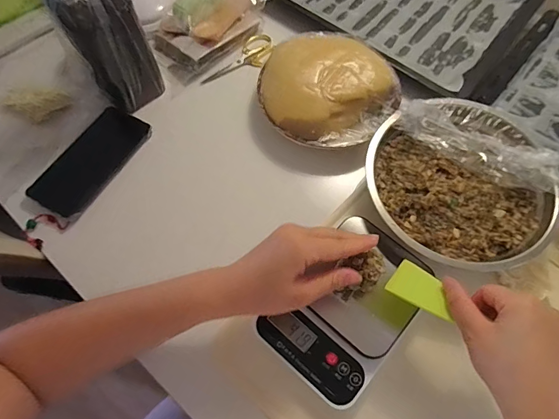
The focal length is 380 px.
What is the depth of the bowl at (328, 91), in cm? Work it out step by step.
Edge pixels: (257, 91), (400, 91)
Real size: about 19.8 cm
Size in the image = 400 - 257 = 143 px
Distance = focal length * real size / size in the image = 380 * 19.8 / 143 = 52.6 cm
